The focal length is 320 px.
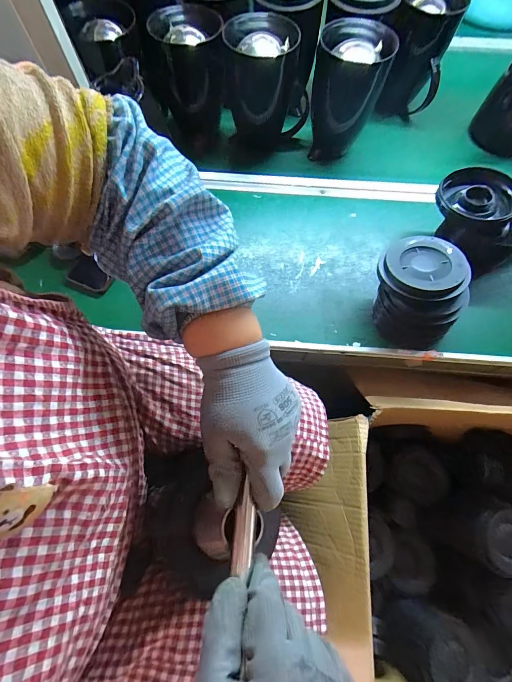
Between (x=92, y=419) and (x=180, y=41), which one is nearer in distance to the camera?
(x=92, y=419)

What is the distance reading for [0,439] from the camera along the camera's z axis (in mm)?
184

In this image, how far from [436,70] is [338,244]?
44.2 centimetres

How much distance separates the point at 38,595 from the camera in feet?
0.613

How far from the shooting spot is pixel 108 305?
0.549 m

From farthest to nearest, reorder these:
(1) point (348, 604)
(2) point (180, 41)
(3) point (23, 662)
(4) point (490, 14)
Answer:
(4) point (490, 14), (2) point (180, 41), (1) point (348, 604), (3) point (23, 662)

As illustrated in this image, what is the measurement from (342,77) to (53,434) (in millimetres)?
719

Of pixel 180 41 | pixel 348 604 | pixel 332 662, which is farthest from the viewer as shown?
pixel 180 41

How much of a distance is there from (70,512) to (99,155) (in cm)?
24.5

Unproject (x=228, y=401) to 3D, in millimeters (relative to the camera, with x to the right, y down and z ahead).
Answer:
(-21, 47, 246)

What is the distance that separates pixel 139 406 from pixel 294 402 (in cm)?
20.2

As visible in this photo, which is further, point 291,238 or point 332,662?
point 291,238

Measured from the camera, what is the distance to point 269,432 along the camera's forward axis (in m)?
0.243

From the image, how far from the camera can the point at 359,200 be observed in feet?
2.124

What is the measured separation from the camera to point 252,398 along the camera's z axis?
0.247m

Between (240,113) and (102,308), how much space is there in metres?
0.502

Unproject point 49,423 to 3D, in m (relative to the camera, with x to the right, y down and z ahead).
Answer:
(-0.139, 0.056, 0.213)

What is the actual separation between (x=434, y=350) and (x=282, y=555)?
0.382 meters

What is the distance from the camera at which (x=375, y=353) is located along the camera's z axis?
53.1cm

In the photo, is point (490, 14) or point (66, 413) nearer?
point (66, 413)

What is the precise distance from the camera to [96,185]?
233 millimetres

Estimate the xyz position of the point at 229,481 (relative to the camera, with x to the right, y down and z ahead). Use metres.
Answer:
(-0.021, 0.110, 0.246)

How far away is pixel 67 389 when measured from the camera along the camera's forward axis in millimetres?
230
